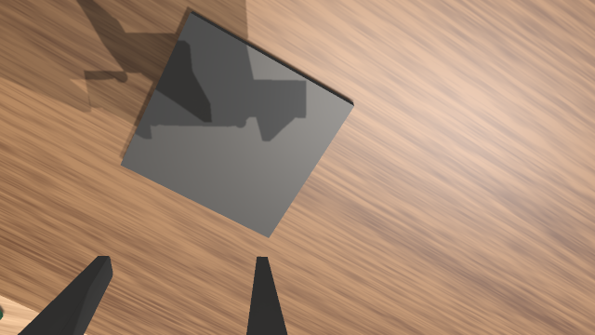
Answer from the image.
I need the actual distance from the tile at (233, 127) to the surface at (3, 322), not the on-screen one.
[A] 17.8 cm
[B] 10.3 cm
[A] 17.8 cm

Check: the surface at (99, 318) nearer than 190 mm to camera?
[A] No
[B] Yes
[A] No

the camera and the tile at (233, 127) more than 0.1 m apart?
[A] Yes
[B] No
[A] Yes

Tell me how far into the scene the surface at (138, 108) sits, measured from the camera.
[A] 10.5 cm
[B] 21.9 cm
[B] 21.9 cm

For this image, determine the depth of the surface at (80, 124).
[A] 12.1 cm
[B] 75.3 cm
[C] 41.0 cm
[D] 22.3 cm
[D] 22.3 cm

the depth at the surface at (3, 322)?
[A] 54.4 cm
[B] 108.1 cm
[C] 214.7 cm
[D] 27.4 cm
[D] 27.4 cm

